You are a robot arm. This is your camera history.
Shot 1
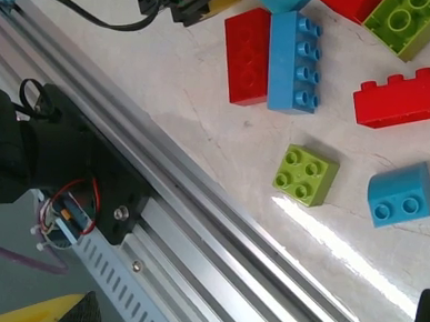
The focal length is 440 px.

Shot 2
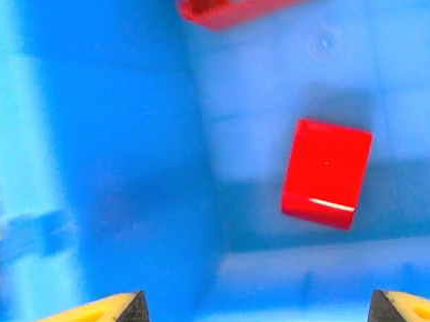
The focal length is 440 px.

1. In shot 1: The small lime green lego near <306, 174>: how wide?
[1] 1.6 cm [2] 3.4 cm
[2] 3.4 cm
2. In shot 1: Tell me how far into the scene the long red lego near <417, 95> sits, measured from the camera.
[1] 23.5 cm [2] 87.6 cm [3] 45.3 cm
[1] 23.5 cm
